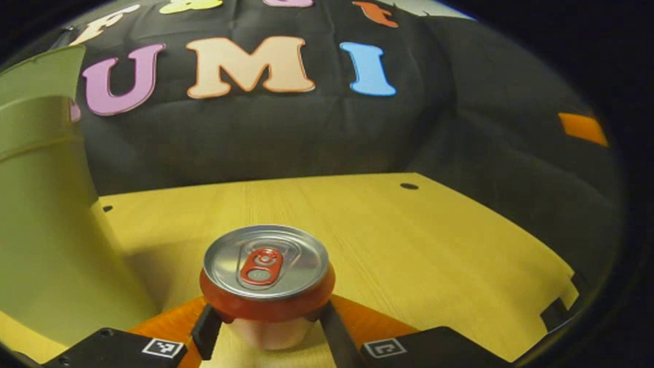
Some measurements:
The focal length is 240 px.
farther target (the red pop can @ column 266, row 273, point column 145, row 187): Point column 145, row 187.
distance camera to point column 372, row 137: 0.718 meters.
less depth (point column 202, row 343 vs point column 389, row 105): Point column 202, row 343.
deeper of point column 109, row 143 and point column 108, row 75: Point column 109, row 143.
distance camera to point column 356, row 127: 0.712 meters.
